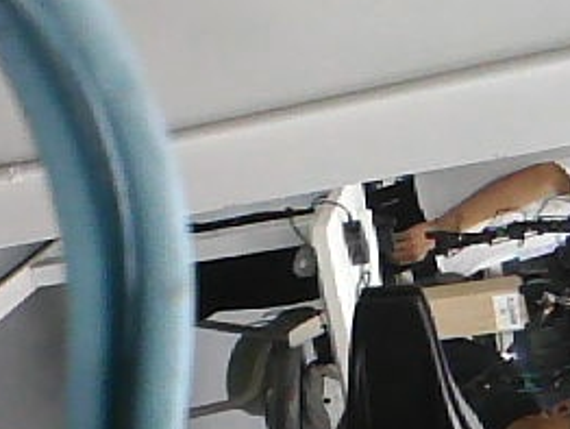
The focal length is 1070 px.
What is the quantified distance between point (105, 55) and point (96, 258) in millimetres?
16

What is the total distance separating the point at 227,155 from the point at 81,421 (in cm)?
134.8

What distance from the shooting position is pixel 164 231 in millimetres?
85

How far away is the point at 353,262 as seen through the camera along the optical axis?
202.7 cm

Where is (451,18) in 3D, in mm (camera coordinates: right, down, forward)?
(193, -232, 1352)

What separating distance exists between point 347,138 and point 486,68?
0.18 metres

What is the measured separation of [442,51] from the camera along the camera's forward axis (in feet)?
4.48

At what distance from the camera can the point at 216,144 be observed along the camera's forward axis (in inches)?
56.20

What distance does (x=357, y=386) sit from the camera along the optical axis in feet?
1.25

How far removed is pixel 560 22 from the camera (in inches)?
52.78

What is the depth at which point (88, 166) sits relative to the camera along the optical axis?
8.3 cm

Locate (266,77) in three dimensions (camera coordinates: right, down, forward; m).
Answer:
(-0.025, -0.175, 1.400)

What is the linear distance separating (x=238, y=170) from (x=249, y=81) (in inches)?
4.64

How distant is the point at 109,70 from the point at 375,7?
1303 mm

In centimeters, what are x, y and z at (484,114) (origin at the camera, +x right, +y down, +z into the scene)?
(23.7, -11.9, 137.4)

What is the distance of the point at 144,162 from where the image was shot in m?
0.08

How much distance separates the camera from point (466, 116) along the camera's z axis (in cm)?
137.8
